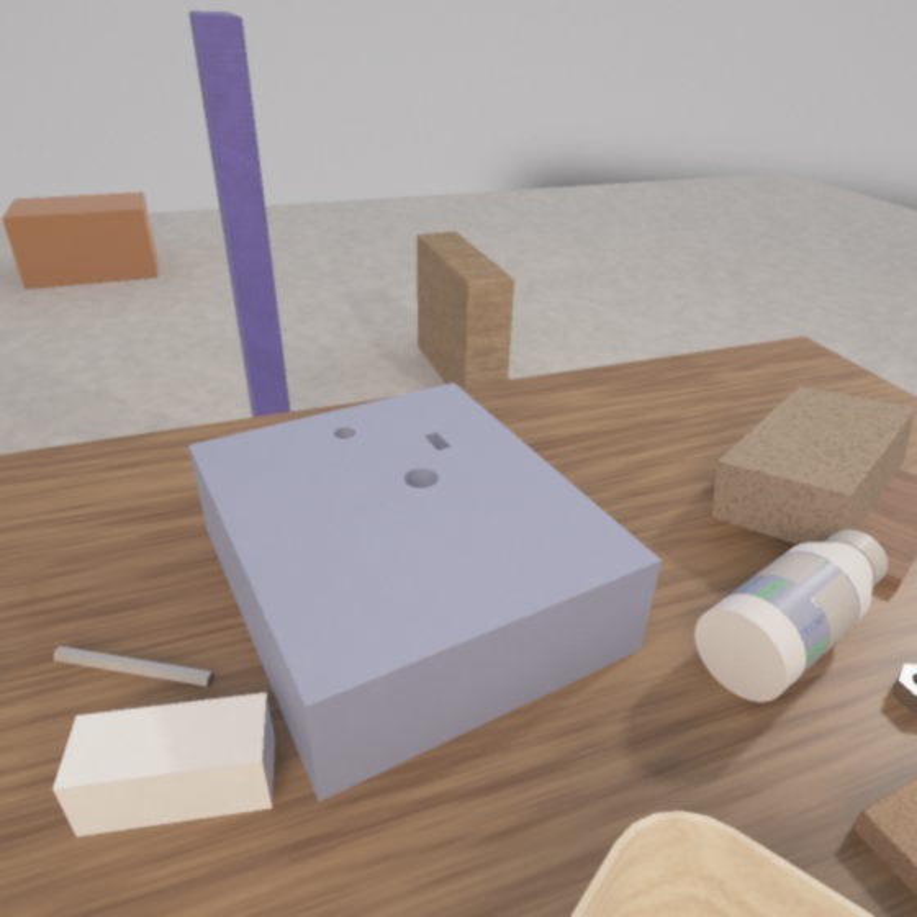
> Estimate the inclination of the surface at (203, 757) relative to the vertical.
90°
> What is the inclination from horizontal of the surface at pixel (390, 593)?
0°
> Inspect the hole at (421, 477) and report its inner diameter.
1.7 cm
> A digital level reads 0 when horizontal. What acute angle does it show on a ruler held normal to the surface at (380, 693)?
0°
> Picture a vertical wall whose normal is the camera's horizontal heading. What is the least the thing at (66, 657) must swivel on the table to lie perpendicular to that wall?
81°
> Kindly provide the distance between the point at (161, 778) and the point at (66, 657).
10.4 cm
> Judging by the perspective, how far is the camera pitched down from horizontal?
33°
